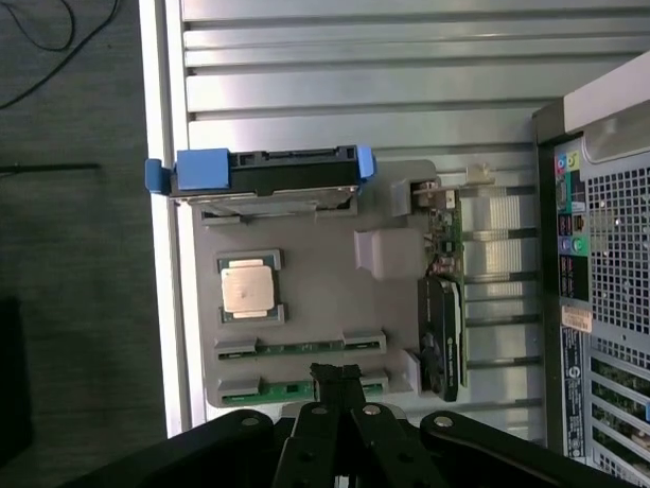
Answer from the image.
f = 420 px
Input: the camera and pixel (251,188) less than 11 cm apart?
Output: no
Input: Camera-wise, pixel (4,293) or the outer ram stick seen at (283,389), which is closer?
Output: the outer ram stick seen at (283,389)
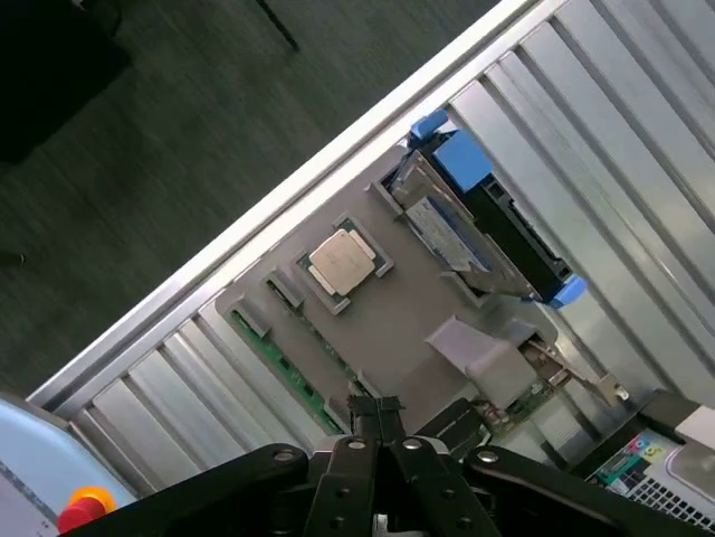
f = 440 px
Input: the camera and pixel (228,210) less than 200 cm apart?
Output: yes
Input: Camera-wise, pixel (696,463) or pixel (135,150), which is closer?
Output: pixel (696,463)
